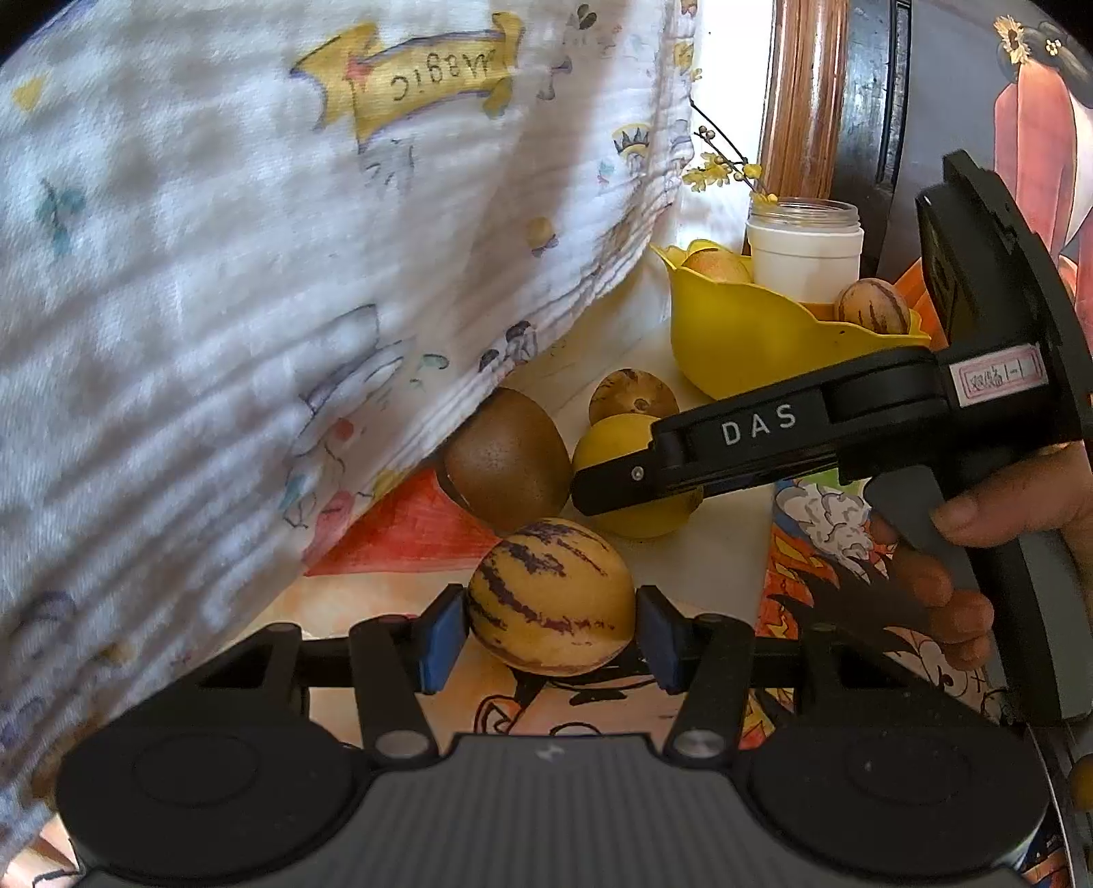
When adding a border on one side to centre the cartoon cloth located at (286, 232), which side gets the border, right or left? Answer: left
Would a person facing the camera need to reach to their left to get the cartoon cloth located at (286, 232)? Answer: no
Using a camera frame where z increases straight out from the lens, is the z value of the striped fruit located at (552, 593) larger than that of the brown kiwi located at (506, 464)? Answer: no
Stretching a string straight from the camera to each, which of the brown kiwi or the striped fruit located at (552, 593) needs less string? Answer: the striped fruit
